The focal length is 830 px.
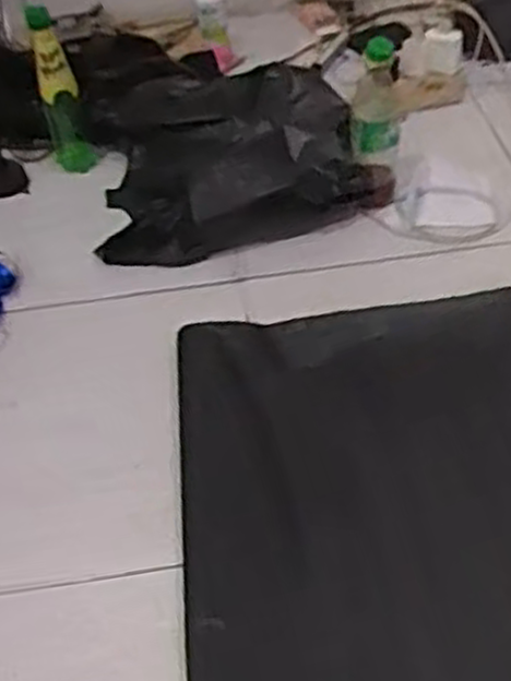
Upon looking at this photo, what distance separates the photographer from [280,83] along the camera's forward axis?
111.3 centimetres

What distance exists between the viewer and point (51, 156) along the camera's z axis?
1217mm

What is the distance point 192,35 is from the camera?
1.42 meters

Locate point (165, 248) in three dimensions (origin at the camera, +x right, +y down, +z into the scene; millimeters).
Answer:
(-110, -111, 1044)

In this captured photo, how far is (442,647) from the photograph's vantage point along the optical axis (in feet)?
2.02

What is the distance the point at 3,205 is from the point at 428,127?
2.045 ft

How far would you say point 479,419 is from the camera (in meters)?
0.83

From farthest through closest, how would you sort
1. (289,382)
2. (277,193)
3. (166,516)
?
(277,193) > (289,382) > (166,516)

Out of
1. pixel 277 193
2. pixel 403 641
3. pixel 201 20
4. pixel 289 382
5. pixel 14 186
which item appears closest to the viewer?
pixel 403 641

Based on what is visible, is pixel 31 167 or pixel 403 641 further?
pixel 31 167

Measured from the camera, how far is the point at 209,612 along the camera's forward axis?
674 mm

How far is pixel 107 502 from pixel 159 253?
35.4cm

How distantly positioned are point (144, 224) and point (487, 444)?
0.50 meters

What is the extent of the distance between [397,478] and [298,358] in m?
0.17

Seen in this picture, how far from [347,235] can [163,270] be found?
0.24 metres

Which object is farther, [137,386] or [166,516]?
[137,386]

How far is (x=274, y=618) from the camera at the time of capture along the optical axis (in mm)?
663

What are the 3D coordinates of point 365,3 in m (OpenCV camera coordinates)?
(0.198, -0.599, 1.556)

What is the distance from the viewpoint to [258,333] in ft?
2.99

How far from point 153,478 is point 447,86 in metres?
0.80

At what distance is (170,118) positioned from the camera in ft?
3.79

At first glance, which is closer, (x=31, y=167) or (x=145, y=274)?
(x=145, y=274)

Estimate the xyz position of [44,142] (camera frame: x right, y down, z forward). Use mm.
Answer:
(-297, -276, 1223)
